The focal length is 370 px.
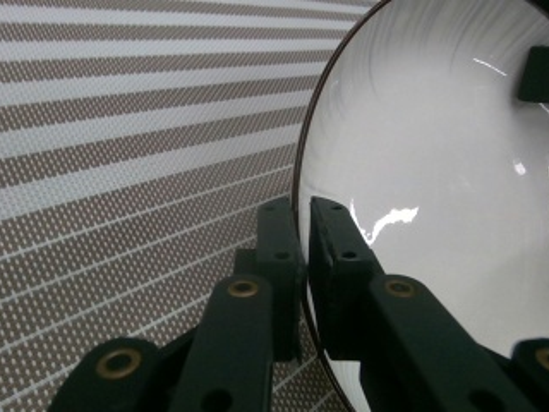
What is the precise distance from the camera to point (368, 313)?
0.239 ft

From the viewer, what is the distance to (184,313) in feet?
0.407

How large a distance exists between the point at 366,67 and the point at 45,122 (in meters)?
0.122

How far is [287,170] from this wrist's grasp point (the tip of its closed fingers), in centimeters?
7.5

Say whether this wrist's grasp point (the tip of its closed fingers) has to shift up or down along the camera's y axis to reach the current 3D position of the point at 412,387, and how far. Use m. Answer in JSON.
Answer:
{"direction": "down", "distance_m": 0.018}

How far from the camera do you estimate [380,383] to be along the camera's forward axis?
6.9 centimetres

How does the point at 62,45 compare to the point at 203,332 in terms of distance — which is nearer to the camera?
the point at 203,332

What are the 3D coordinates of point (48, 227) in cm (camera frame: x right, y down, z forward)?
(-7.3, 0.7, 11.8)

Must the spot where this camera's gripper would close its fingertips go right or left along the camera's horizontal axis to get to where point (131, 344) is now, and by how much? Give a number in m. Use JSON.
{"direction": "left", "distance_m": 0.030}

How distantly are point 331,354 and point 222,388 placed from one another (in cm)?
4.0

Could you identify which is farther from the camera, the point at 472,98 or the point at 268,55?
the point at 268,55

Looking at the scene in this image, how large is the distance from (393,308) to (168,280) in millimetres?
85

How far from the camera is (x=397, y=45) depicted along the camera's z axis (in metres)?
0.145

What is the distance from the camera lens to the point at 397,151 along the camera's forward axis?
15.9 cm

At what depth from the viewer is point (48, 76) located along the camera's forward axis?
14.9cm

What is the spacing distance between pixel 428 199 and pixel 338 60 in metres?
0.077

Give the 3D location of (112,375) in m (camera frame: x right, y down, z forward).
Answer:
(-0.024, 0.025, 0.053)

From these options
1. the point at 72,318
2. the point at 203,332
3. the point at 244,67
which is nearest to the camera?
the point at 203,332

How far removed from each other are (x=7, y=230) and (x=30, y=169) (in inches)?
0.96

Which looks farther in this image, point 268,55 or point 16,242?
point 268,55

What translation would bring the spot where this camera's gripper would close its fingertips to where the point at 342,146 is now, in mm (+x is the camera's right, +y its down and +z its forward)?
(18, -29, 23)

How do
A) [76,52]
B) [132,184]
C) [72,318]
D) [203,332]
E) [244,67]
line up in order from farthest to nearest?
[244,67]
[76,52]
[132,184]
[72,318]
[203,332]

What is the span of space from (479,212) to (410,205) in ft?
0.130

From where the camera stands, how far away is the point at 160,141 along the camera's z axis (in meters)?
0.157

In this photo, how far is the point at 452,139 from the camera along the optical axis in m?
0.171

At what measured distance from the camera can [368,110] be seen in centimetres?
14.5

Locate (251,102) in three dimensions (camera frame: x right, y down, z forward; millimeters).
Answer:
(-13, -55, 198)
